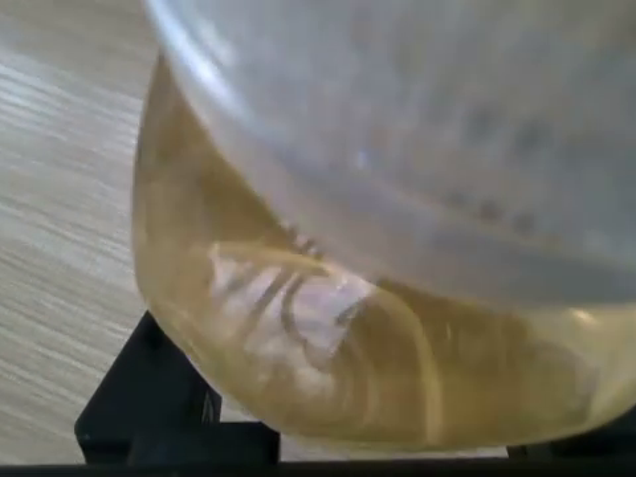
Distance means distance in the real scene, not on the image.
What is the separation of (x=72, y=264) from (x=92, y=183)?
1.59 inches

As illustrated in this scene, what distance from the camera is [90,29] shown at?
232 mm

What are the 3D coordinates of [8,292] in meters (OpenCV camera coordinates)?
(-0.146, 0.025, 0.201)

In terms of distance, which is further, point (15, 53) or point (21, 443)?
point (15, 53)

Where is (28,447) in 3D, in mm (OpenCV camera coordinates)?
(-126, 91, 185)

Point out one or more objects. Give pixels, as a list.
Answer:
- bottle [415,265]

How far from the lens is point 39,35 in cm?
23.4

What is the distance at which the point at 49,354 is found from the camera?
0.192 metres

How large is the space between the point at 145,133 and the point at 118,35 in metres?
0.072

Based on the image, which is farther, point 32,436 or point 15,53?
point 15,53

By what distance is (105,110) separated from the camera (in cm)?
21.8

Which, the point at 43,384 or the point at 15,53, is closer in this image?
the point at 43,384

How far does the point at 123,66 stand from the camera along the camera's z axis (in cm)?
22.4

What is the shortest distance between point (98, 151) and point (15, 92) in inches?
2.55

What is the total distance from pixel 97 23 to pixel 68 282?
0.142 metres

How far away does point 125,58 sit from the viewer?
0.225m

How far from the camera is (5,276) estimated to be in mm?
203

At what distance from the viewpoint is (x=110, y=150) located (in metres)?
0.213
